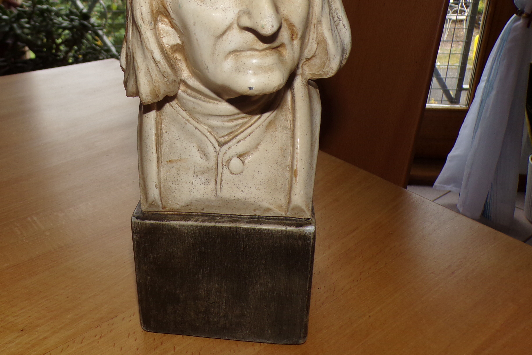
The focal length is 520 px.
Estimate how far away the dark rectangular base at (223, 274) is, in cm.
39.3
